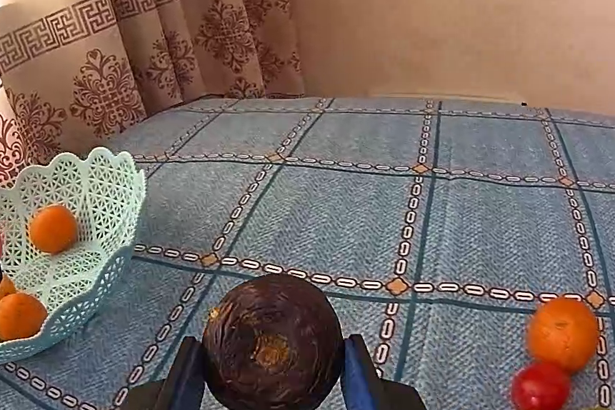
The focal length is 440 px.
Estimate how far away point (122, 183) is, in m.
0.333
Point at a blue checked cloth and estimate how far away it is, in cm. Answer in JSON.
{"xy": [433, 217], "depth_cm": 29.5}
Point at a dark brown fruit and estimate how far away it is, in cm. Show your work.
Pixel: (274, 343)
Edge pixels: (206, 326), (339, 368)
Size in pixels = sqrt((339 - 206)**2 + (368 - 326)**2) = 139 px
True size ~ 3.8 cm
Distance = focal length * true size / size in pixels = 440 * 3.8 / 139 = 12.0 cm
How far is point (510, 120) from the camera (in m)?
0.393
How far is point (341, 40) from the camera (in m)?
1.028
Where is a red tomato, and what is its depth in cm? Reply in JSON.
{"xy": [540, 388], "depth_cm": 16.2}
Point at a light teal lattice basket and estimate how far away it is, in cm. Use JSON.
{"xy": [99, 188], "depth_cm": 34.9}
